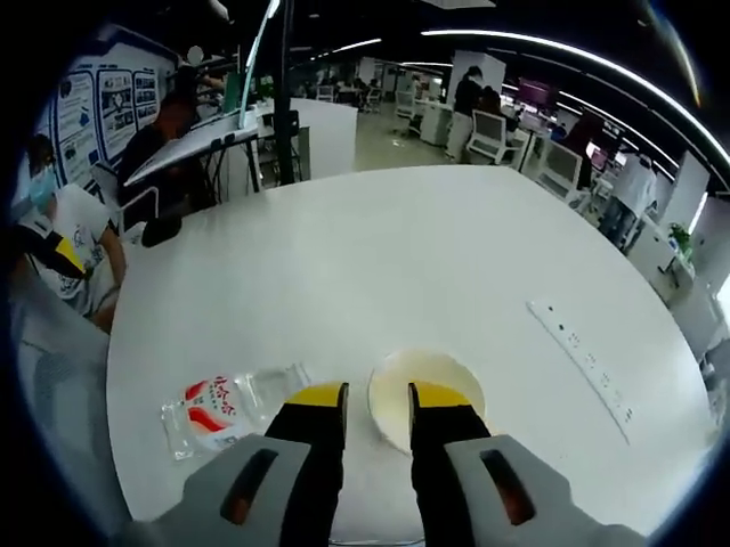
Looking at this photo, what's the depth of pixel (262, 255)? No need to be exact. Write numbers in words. thirty-one centimetres
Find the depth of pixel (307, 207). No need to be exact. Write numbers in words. forty centimetres
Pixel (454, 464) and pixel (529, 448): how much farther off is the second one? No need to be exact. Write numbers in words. ten centimetres
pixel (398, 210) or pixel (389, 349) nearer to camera pixel (389, 349)
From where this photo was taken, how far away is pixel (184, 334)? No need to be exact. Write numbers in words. twenty-one centimetres
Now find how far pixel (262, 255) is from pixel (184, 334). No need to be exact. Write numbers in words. fifteen centimetres
